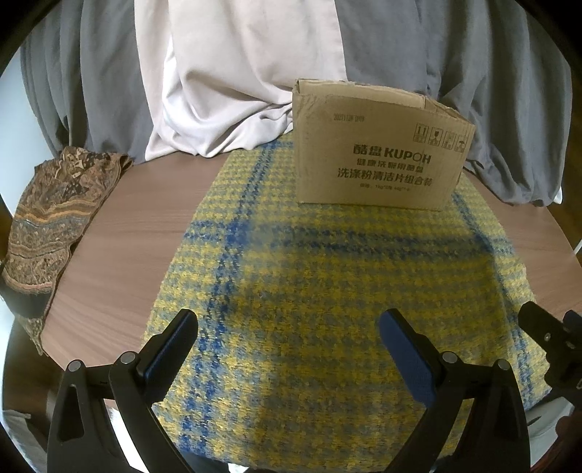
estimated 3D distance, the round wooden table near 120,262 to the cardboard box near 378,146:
15 inches
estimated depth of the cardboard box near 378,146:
9 inches
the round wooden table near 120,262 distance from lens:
10 inches
